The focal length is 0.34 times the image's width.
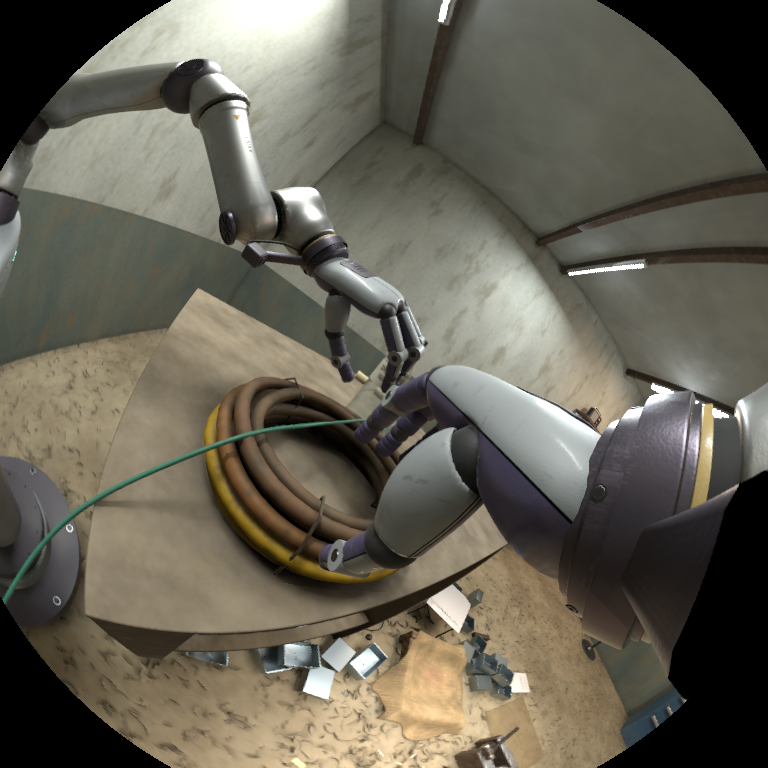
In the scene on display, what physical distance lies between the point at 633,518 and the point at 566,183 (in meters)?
2.280

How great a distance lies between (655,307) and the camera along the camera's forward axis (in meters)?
1.342

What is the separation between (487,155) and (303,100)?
1501 mm

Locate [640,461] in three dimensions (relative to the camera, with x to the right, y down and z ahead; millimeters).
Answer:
(45, 14, 30)

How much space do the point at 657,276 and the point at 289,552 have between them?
8.298 ft

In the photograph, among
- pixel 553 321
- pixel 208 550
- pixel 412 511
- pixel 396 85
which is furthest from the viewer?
pixel 553 321

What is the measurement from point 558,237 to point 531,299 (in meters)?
0.696

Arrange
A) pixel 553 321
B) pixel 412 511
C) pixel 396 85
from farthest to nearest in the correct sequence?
1. pixel 553 321
2. pixel 396 85
3. pixel 412 511

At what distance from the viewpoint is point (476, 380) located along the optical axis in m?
0.098

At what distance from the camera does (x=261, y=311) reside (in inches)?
88.16

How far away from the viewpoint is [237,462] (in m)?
0.185

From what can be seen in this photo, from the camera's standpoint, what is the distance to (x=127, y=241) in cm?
72.5

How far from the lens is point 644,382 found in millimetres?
2258

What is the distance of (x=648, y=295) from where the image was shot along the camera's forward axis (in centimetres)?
133.6

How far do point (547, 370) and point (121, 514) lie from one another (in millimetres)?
3032

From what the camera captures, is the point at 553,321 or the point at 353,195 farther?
the point at 553,321

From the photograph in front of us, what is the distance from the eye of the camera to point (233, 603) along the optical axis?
0.399 feet

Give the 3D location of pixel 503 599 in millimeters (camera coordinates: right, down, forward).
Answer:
(962, 1735, 1474)

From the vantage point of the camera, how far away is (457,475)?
0.246 feet

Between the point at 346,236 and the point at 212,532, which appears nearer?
the point at 212,532

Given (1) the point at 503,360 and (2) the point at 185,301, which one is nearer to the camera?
(2) the point at 185,301

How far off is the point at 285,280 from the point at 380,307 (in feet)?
7.474

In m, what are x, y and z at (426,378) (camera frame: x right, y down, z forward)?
(0.023, -0.003, 0.143)
